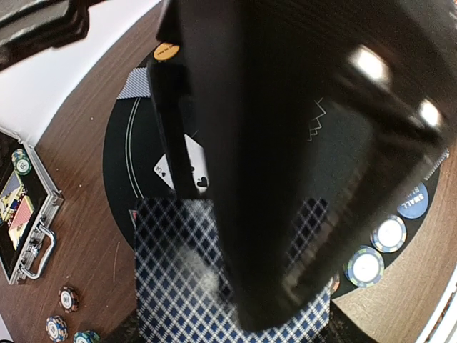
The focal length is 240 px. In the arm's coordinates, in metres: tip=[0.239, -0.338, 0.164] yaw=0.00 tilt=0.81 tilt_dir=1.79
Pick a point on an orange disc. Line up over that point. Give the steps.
Orange disc: at (166, 51)
Where the gripper would land: (237, 303)
Error right in the picture ≈ -0.155 m
Error up in the picture ≈ 0.345 m
Picture right, in the arm's axes = (cos(yaw), sin(yaw)) = (cos(0.00), sin(0.00)) = (1.000, 0.000)
Picture up, in the arm's axes = (-sin(yaw), cos(yaw)) = (0.000, 1.000)
Move = error right × picture right + error up × picture up = -0.155 × (1.000, 0.000) + 0.345 × (0.000, 1.000) = (-0.155, 0.345) m
Goal = tip + move = (0.239, -0.338) + (-0.155, 0.345) = (0.084, 0.007) m
Length of the move = √((-0.155)² + 0.345²) = 0.378 m
Lined up before moving (within 0.02 m)? 0.378 ≥ 0.02, so no
